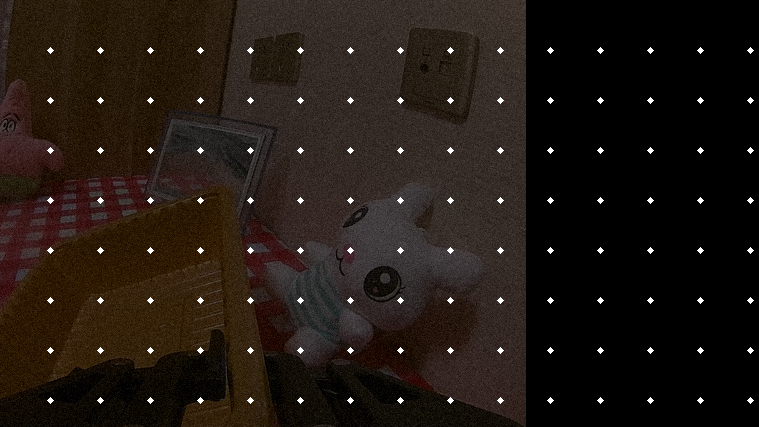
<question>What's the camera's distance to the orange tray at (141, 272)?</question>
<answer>about 10.7 inches</answer>
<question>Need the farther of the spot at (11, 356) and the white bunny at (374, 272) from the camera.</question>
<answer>the white bunny at (374, 272)</answer>
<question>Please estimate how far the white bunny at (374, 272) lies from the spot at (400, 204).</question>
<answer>about 3.1 inches</answer>
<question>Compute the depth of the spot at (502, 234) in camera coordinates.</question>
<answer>about 8.6 inches</answer>
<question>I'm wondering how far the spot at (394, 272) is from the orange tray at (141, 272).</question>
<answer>about 8.3 inches</answer>
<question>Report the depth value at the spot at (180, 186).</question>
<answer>about 21.1 inches</answer>
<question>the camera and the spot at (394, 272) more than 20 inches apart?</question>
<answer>no</answer>
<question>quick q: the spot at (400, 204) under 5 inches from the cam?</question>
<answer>no</answer>
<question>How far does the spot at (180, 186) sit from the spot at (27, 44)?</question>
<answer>about 18.5 inches</answer>
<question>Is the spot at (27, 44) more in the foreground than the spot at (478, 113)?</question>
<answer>no</answer>
